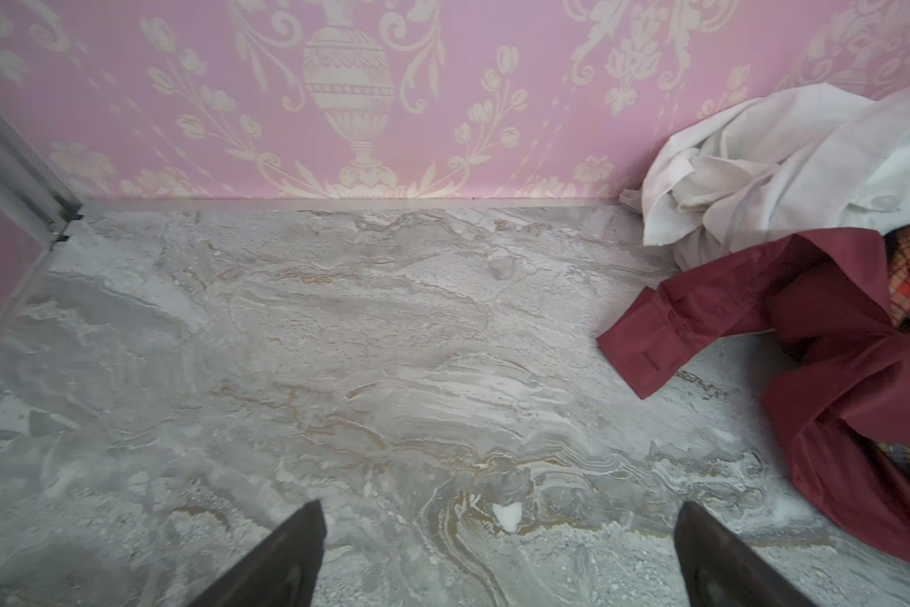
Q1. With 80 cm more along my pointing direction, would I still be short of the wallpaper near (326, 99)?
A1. Nope.

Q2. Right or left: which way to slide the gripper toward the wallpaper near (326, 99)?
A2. Left.

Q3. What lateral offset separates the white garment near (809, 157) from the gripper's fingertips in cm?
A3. Right: 24.9 cm.

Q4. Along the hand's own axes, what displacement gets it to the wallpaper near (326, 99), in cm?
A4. Left: 16.6 cm; up: 10.7 cm; forward: 34.9 cm.

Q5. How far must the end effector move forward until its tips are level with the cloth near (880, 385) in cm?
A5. 14.8 cm.

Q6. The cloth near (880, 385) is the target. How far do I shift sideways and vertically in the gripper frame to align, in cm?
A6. Right: 27.9 cm; down: 7.1 cm.

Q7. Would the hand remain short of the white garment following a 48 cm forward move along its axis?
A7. Nope.

